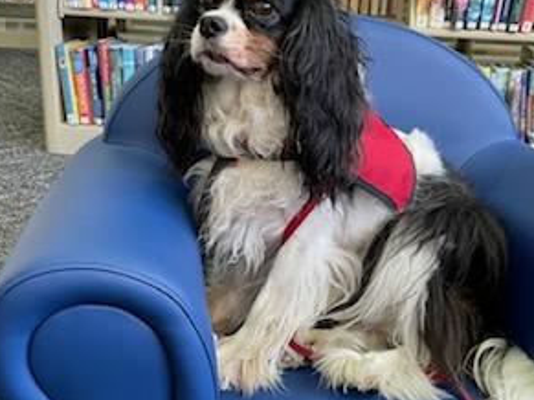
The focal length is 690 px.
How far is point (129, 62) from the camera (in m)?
2.742
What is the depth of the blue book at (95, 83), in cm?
280.3
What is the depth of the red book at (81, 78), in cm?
279.3
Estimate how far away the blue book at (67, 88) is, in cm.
278.9
